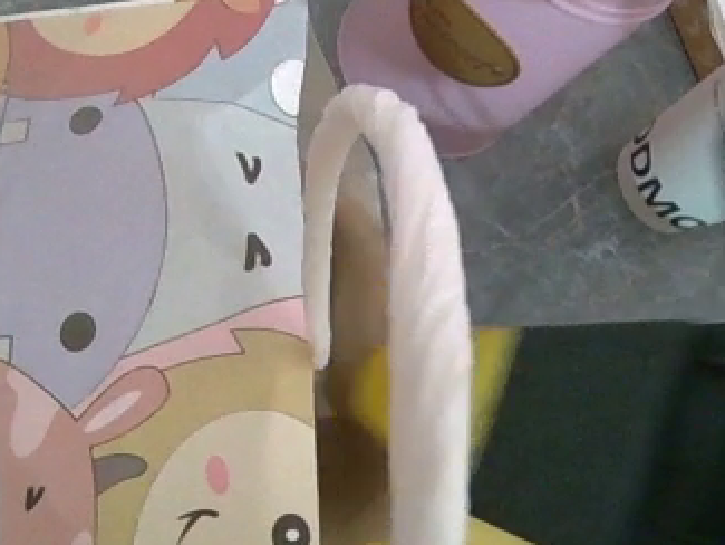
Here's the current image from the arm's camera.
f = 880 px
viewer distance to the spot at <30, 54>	15.7 cm.
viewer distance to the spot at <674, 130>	45.3 cm.
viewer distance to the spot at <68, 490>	13.1 cm.
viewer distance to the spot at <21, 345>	13.9 cm.
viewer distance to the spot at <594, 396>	16.0 cm.
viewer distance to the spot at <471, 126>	42.0 cm.
